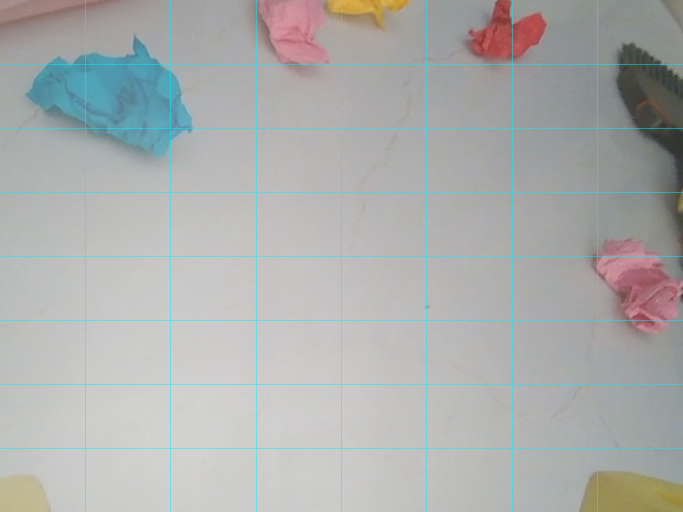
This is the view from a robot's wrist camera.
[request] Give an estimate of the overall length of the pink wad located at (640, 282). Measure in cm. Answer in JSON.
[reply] {"result_cm": 6.0}
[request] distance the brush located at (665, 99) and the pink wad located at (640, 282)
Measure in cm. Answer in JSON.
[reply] {"result_cm": 23.7}
